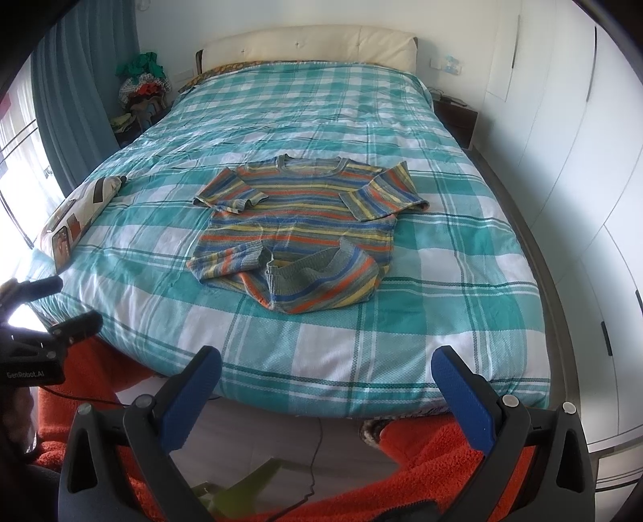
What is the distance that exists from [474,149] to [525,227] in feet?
3.20

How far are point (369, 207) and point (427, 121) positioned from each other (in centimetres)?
73.3

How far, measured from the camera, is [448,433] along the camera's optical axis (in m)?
0.22

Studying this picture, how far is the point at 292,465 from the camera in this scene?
55.1 cm

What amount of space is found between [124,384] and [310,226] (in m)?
0.54

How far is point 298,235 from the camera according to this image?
1.299ft

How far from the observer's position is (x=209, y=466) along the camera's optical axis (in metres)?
0.53

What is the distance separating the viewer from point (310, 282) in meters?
0.33

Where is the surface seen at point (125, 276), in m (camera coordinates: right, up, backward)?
(-0.391, -0.002, -0.371)

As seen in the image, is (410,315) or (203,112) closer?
(410,315)

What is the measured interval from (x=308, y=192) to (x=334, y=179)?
7.4 centimetres

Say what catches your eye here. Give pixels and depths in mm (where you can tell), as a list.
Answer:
- small striped knit sweater (297,225): 415 mm
- patterned cushion (76,213)
- teal checked bedspread (422,281): 345 mm
- orange rug (422,462): 214 mm

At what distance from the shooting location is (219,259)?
14.00 inches

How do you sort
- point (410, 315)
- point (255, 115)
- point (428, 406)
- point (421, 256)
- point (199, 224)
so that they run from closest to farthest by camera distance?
point (428, 406), point (410, 315), point (421, 256), point (199, 224), point (255, 115)

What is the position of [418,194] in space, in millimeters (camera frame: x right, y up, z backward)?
(204, 177, -492)

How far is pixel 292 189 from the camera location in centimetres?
50.8

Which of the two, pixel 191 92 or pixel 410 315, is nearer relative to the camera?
pixel 410 315

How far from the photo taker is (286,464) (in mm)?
550
